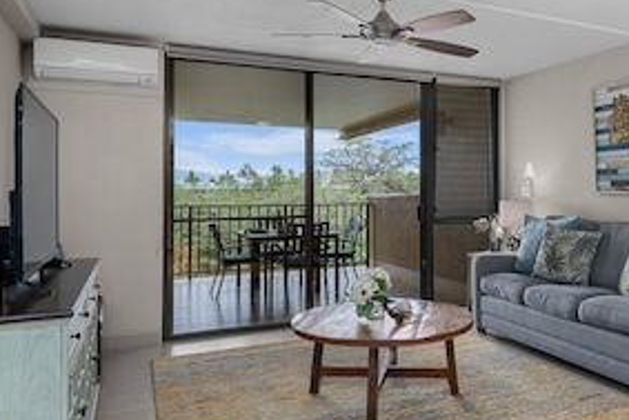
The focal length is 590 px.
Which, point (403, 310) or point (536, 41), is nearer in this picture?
point (403, 310)

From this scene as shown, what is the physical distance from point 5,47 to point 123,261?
173cm

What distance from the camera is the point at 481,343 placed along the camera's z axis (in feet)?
14.9

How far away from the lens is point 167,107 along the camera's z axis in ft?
17.1

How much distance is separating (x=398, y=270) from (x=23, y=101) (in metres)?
4.22

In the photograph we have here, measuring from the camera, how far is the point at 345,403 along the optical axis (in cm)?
346

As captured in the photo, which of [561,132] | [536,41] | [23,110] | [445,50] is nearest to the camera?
[23,110]

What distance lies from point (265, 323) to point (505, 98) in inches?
131

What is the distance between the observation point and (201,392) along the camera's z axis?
12.7 ft

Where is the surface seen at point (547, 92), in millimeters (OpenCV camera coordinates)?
(2295, -1153, 5352)

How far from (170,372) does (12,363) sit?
2.22 metres

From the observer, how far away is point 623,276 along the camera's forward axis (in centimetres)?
369

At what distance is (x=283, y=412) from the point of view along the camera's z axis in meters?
3.41

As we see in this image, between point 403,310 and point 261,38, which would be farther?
point 261,38

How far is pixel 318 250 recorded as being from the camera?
5.62m

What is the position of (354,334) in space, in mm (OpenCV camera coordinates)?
(250, 657, 3214)

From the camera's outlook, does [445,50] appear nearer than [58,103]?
Yes

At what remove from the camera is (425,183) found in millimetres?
5919

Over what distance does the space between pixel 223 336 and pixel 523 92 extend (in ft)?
12.1

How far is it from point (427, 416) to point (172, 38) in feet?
11.4

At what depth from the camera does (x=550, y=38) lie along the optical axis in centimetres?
432

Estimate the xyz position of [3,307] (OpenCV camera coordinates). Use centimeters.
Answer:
(-101, 32, 231)

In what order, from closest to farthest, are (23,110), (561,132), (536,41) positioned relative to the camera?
(23,110) → (536,41) → (561,132)
